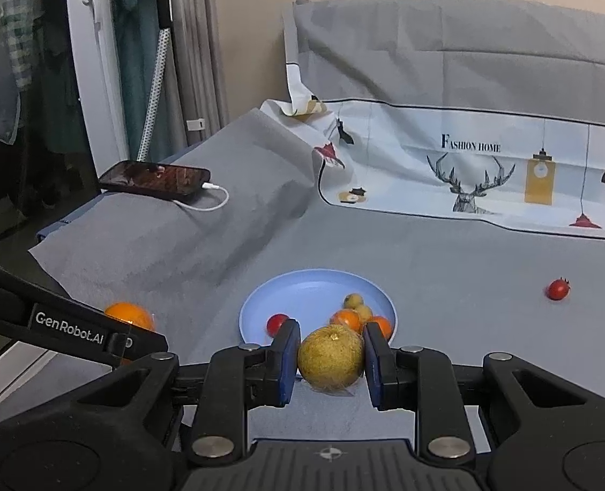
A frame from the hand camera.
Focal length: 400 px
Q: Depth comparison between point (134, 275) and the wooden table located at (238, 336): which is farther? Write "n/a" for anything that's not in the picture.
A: n/a
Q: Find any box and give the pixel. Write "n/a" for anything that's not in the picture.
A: n/a
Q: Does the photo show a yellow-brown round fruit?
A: yes
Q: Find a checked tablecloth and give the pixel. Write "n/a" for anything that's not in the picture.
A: n/a
